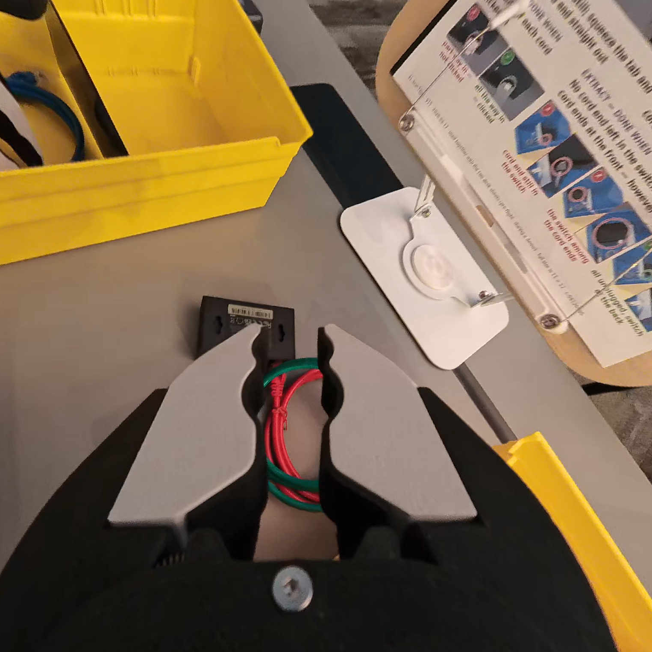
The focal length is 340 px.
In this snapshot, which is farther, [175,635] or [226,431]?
[226,431]

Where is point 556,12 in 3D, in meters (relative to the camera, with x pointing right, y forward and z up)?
(0.145, 0.249, 0.199)

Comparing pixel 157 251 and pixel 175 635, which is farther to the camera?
pixel 157 251

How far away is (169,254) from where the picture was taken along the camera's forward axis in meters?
0.31

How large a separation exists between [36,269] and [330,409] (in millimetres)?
291

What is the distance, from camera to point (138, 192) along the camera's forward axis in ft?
0.83

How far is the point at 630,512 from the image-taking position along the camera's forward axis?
1.434 feet

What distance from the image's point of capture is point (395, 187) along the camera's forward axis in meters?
0.49

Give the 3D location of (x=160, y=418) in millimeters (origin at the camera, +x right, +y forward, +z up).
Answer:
(-42, 81, -23)

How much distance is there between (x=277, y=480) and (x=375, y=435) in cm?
21.9

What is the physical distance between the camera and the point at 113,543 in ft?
0.18

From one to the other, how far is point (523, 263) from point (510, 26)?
16.0cm

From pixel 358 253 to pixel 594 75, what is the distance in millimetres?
223

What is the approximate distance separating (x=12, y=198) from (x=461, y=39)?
0.33 meters

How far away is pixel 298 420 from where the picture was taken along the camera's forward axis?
1.002 feet

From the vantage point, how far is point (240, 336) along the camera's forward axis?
116 mm

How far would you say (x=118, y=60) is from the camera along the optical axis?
35.1 cm

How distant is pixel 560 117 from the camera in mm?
258

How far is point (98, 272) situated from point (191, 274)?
76 millimetres

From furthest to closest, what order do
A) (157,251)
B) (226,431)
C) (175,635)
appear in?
1. (157,251)
2. (226,431)
3. (175,635)

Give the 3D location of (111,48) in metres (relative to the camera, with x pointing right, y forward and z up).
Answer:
(-0.212, 0.338, 0.269)

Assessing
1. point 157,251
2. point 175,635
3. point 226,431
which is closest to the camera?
point 175,635
